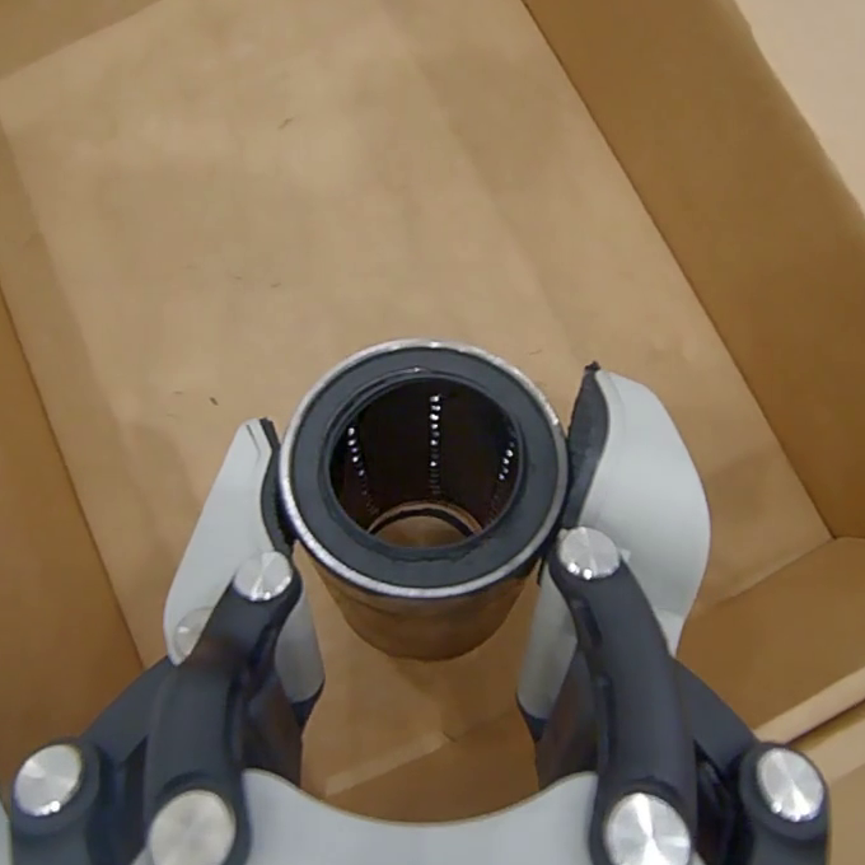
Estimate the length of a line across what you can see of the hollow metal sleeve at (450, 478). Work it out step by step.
Real span ≈ 4.9 cm
Edge pixels: (316, 562), (555, 414)
Apparent span = √((555 − 316)² + (562 − 414)²) = 281 px
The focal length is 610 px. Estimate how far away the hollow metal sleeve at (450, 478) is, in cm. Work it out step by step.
Distance = focal length × real span / apparent span = 610 × 4.9 / 281 = 10.6 cm
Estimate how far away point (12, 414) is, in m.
0.17
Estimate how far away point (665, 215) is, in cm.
18.6
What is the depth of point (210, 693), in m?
0.07
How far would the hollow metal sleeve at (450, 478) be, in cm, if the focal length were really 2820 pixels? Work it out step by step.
Distance = focal length × real span / apparent span = 2820 × 4.9 / 281 = 49.2 cm
